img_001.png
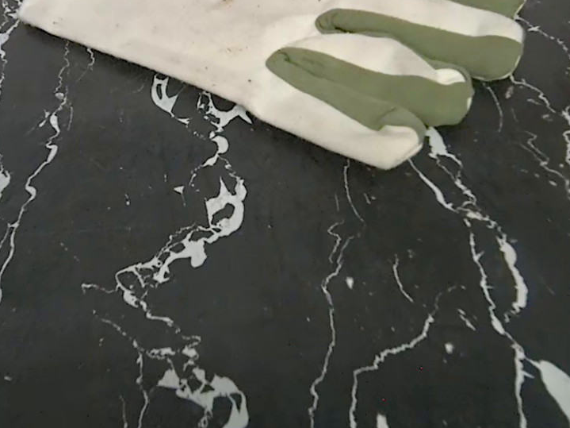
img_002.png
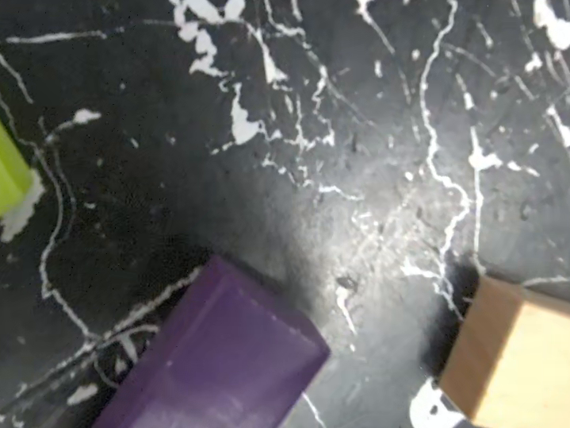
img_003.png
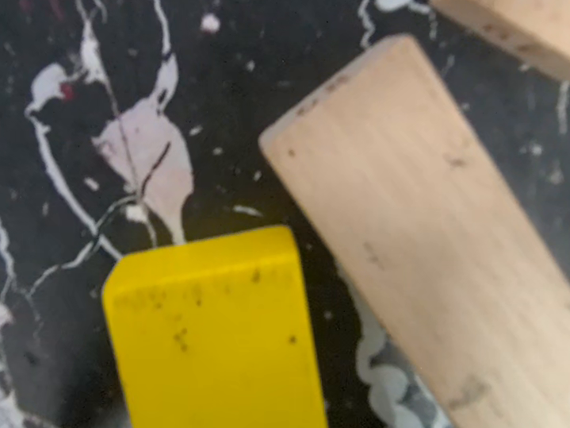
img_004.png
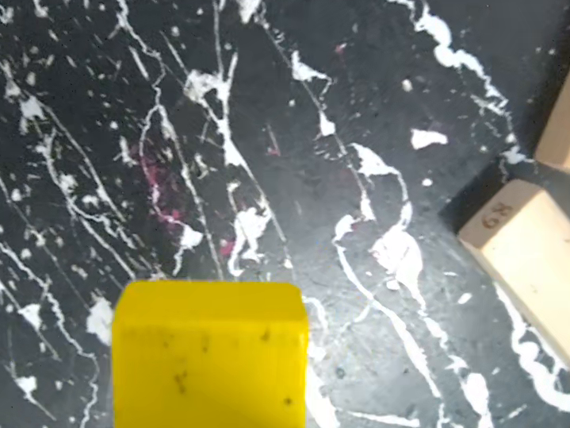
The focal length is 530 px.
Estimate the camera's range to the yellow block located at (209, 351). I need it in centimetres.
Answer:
approximately 7.7 cm
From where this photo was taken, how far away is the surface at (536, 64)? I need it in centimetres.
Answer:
approximately 16.9 cm
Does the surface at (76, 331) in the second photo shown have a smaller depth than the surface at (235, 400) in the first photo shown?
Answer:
yes
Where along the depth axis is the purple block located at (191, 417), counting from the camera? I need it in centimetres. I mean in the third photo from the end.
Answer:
approximately 10.9 cm
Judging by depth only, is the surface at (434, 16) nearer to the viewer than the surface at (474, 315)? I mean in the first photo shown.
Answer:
no
